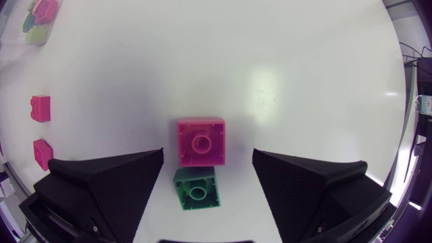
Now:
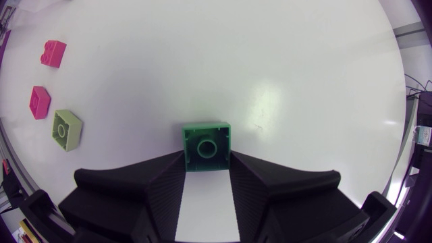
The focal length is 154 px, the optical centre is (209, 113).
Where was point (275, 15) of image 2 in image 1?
[250, 25]
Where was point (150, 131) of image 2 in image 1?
hidden
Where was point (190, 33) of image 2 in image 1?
[160, 72]
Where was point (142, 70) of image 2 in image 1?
[125, 119]
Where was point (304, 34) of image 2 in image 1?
[286, 40]
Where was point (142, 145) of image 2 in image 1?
hidden
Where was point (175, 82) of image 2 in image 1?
[157, 126]
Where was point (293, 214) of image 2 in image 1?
on the gripper
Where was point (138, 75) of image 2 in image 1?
[123, 124]
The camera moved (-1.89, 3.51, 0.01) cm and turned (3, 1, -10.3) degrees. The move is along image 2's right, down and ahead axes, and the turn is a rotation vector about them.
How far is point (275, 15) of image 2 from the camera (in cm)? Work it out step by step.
Match in image 1: (250, 25)
Lens distortion: too large to triangulate
Estimated depth ≈ 12.1 cm
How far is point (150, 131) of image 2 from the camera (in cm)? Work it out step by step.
Match in image 1: hidden, so can't triangulate
Estimated depth ≈ 12.4 cm
